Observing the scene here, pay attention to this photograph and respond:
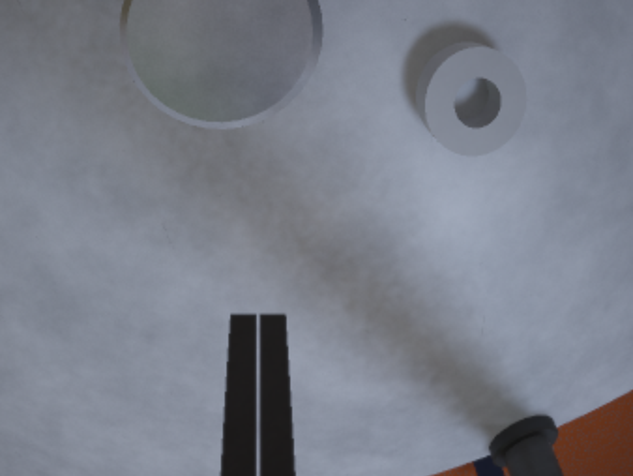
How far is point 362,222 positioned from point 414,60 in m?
0.115

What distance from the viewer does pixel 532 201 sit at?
1.054 ft

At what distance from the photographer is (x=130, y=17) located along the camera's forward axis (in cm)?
13.7

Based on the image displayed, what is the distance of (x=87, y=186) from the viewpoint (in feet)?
0.934

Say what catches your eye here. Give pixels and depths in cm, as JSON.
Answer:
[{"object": "can", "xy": [221, 30], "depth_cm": 14.4}]

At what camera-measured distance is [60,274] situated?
1.054ft

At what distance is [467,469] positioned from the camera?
6.903ft

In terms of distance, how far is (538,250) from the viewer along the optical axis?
0.346 m

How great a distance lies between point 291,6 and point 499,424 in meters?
0.500

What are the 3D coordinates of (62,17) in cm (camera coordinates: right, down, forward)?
(-15.0, -13.4, 22.3)

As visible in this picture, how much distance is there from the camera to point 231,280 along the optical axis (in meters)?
0.336

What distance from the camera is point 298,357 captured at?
385 millimetres

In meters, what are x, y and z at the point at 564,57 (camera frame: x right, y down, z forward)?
(0.171, -0.120, 0.264)
